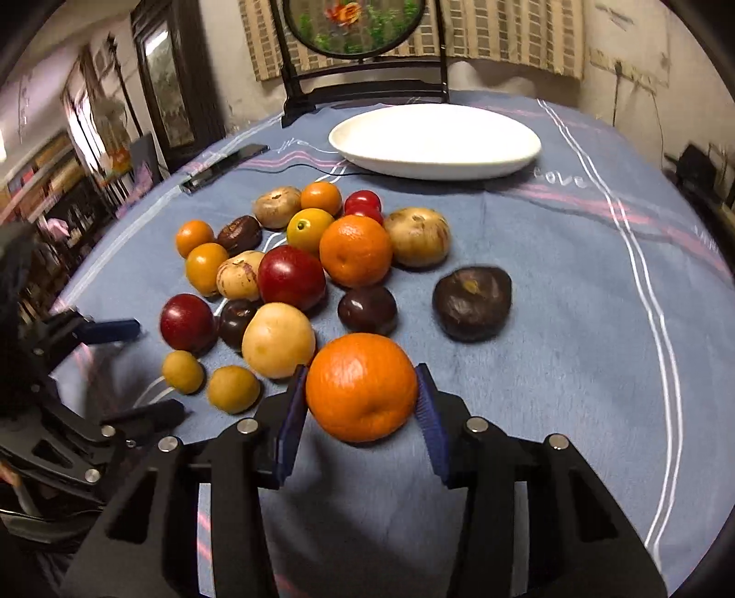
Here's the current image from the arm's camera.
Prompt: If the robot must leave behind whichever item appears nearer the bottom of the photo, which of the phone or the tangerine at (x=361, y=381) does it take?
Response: the phone

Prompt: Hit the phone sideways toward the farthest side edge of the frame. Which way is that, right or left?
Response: right

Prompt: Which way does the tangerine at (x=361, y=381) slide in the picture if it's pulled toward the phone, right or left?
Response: left

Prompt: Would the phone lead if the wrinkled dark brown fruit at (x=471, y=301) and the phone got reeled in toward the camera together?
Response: no

